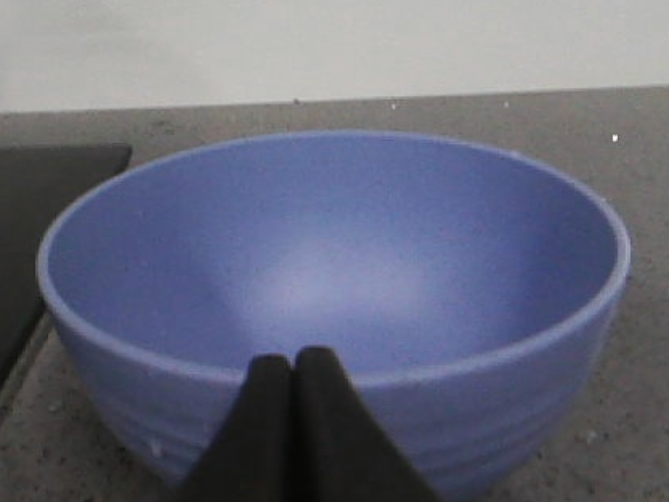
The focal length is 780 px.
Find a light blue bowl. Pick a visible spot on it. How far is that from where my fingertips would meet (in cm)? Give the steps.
Where the fingertips would meet: at (302, 408), depth ≈ 11.7 cm
Light blue bowl: at (458, 268), depth ≈ 26.1 cm
Forward = object depth - fingertip depth = 26.1 - 11.7 = 14.4 cm
Right of the fingertips ≈ 5.3 cm
Down from the fingertips ≈ -0.7 cm
Total distance = √(forward² + right² + down²) = √(14.4² + 5.3² + (-0.7)²) = 15.4 cm
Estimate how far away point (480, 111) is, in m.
0.539
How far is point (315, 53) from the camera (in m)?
0.577
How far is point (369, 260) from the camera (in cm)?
27.9
